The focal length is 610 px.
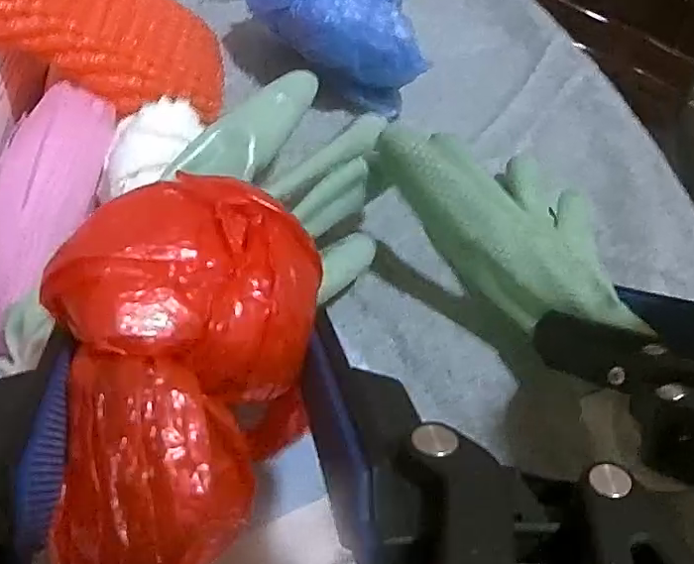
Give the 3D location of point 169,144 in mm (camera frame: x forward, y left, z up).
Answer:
(180, 55, 43)

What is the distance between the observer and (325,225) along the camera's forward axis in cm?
20.0

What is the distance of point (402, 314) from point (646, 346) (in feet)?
0.289

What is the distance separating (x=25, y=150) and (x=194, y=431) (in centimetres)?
13.1

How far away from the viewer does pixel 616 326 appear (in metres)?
0.176

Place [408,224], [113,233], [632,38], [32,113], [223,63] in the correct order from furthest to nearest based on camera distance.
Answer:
[632,38], [223,63], [408,224], [32,113], [113,233]

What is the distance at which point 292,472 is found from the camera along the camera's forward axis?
149 mm

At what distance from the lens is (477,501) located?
2.90 inches

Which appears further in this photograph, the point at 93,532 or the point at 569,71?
the point at 569,71

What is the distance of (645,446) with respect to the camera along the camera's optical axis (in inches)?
5.02

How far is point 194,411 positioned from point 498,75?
0.286 meters

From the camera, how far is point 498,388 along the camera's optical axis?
0.206 metres

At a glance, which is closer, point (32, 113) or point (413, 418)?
point (413, 418)

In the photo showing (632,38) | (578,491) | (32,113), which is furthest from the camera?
(632,38)

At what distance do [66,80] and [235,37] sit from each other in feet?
0.427

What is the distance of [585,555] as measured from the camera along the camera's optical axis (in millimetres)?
69

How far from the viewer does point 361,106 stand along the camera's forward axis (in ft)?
0.908

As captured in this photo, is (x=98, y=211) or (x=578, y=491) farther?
(x=98, y=211)

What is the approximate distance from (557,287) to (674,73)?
4.137 feet

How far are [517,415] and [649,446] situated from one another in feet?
0.250

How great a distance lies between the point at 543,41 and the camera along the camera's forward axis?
0.336 m

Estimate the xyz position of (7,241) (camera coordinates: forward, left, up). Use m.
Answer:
(0.162, 0.100, 0.010)

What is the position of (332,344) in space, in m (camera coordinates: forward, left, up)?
(0.111, 0.002, -0.011)
